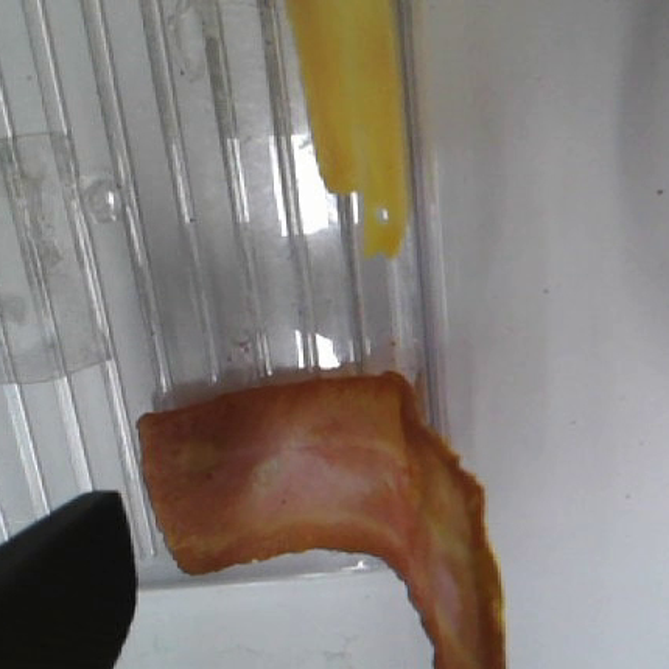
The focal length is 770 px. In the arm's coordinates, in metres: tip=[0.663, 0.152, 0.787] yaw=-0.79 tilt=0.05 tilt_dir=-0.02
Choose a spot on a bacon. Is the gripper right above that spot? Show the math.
Bacon: pixel (260, 473)
Spot straight below the gripper: (435, 540)
Gap right in the image ≈ -0.035 m
Gap up in the image ≈ -0.016 m, after correcting for the viewing angle (in raw pixels, the point is above the landing spot)
Image right, in the arm's axes = (cos(yaw), sin(yaw)) = (cos(-0.79), sin(-0.79)) = (0.704, -0.710)
Image up, in the arm's axes = (-sin(yaw), cos(yaw)) = (0.710, 0.704)
Move = gap right · image right + gap up · image up = -0.035 · (0.704, -0.710) + (-0.016) · (0.710, 0.704) = (-0.036, 0.014) m
Goal = tip + move = (0.663, 0.152) + (-0.036, 0.014) = (0.627, 0.166) m
Distance to move = √((-0.036)² + 0.014²) = 0.039 m
Lined up (within 0.02 m)? 0.039 ≥ 0.02, so no
